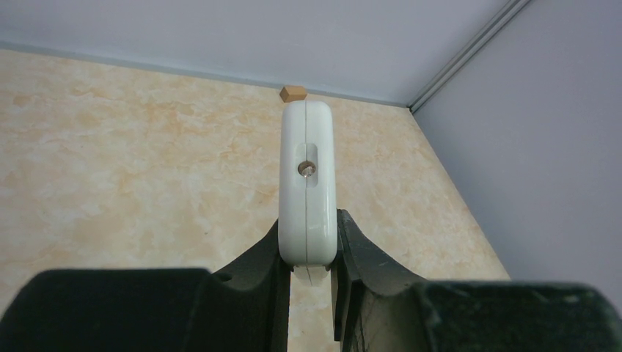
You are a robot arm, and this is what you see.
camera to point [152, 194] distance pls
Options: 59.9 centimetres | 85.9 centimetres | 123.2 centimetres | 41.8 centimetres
41.8 centimetres
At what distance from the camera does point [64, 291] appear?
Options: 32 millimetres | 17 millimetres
32 millimetres
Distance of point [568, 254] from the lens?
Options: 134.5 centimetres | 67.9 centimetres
67.9 centimetres
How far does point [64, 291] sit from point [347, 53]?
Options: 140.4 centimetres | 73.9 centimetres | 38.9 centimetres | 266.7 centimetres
73.9 centimetres
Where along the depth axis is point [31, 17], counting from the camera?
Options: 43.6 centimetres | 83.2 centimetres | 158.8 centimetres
43.6 centimetres
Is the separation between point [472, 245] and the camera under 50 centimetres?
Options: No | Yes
No
